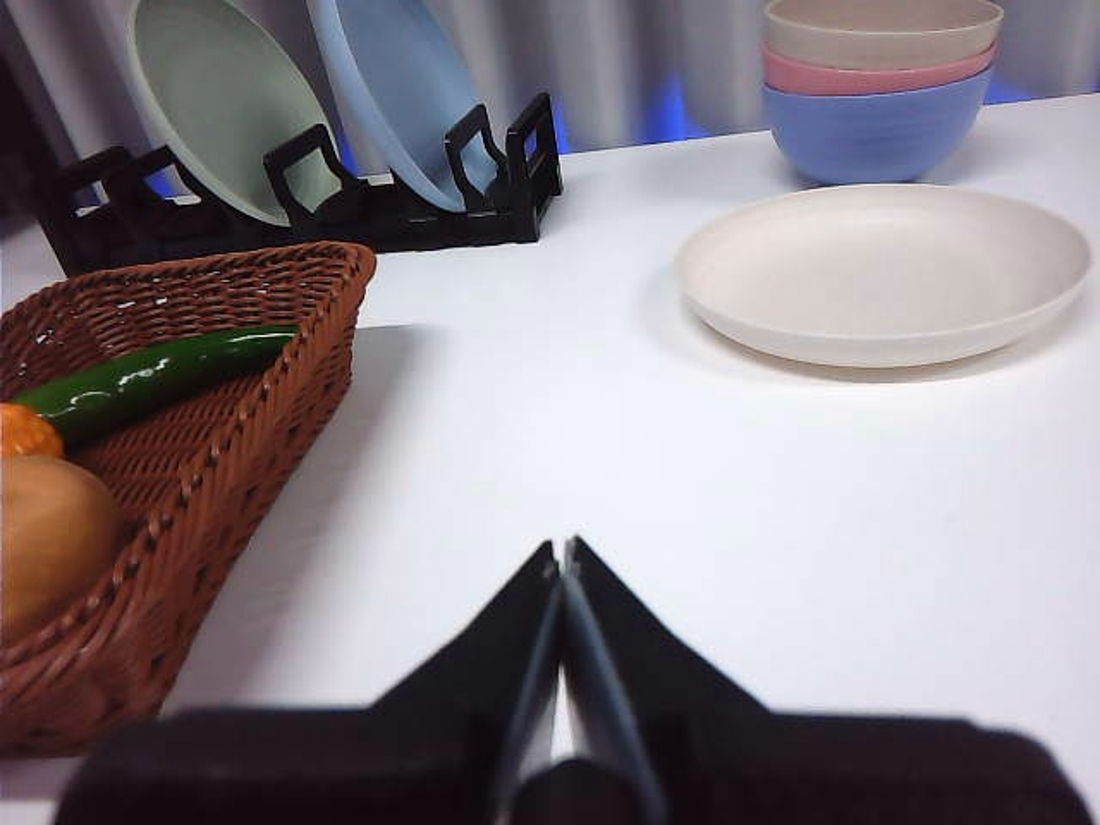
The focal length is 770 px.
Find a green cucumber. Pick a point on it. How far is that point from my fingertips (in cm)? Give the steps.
Where the fingertips would meet: at (569, 596), depth ~ 12.3 cm
Green cucumber: at (155, 378), depth ~ 38.2 cm
Ahead = object depth - fingertip depth = 38.2 - 12.3 = 25.9 cm
Right of the fingertips ~ -20.1 cm
Down from the fingertips ~ -4.5 cm
Straight-line distance = sqrt(ahead**2 + right**2 + down**2) = sqrt(25.9**2 + (-20.1)**2 + (-4.5)**2) = 33.1 cm
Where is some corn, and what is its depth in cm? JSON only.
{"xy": [19, 428], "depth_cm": 31.1}
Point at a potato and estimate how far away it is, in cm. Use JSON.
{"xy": [48, 538], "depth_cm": 24.8}
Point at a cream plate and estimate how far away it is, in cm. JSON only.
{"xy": [886, 272], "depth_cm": 43.5}
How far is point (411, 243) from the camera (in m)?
0.584
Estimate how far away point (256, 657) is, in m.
0.269
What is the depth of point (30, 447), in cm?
30.9
